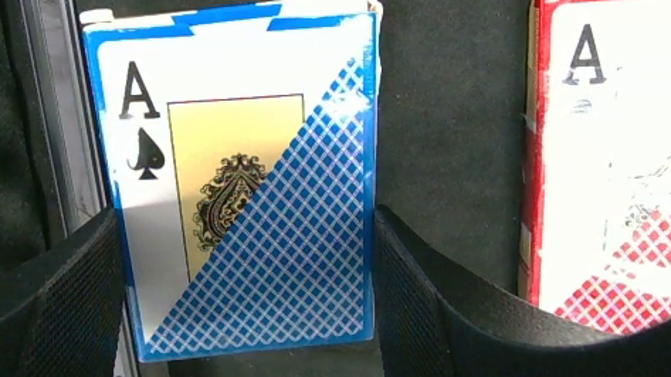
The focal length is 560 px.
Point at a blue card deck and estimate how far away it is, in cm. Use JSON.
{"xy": [246, 184], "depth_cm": 12.9}
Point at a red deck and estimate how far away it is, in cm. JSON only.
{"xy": [634, 169], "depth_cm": 12.7}
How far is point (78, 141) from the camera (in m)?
0.162
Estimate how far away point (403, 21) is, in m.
0.136
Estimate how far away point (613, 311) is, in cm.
13.8
